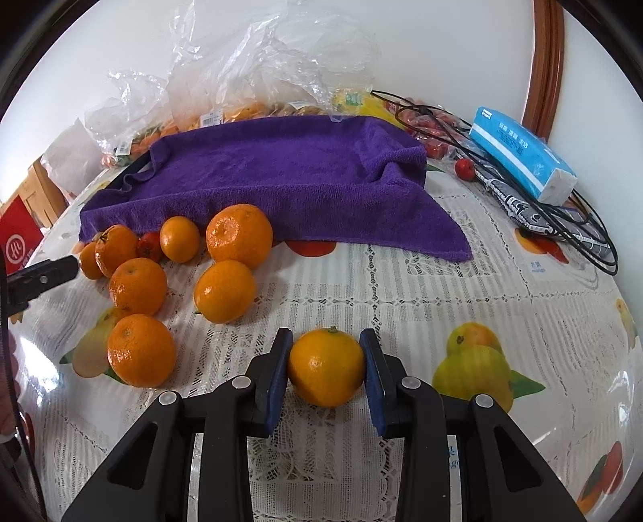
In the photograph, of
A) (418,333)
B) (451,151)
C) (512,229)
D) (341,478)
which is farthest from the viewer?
(451,151)

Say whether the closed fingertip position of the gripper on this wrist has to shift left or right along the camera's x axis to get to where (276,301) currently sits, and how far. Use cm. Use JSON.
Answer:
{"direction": "left", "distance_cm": 3.0}

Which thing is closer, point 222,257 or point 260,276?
point 222,257

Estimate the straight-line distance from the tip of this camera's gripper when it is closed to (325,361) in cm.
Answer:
3.8

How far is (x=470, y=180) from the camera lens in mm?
244

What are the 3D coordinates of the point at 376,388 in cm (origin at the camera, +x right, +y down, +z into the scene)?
(1.7, 3.9, 7.6)

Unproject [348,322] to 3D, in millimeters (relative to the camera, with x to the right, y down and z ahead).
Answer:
(12, 27, 134)

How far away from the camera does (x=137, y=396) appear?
95 millimetres

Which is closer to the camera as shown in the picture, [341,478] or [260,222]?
[341,478]

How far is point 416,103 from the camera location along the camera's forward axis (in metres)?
0.344

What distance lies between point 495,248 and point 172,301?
0.247m

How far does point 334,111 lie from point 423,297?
0.850ft

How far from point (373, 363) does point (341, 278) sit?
0.072 meters

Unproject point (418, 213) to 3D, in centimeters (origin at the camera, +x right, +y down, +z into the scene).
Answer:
(6.3, -4.1, 15.6)

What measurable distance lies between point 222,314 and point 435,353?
11.5 centimetres

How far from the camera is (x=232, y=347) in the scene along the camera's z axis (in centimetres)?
12.3

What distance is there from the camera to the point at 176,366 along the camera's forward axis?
113mm

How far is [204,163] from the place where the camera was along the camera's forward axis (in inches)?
10.62

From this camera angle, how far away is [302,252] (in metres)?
0.168

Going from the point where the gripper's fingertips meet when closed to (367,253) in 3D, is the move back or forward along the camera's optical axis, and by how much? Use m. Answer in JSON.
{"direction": "forward", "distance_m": 0.038}

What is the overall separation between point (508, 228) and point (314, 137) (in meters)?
0.256

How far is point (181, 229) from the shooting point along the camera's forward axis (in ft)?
0.489

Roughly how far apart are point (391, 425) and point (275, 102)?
43.6cm

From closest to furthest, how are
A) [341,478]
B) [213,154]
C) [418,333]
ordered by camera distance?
1. [341,478]
2. [418,333]
3. [213,154]

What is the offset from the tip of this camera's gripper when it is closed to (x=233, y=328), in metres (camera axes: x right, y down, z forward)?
(-0.054, -0.005, 0.002)

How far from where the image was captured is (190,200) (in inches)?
6.24

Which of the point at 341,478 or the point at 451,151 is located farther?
the point at 451,151
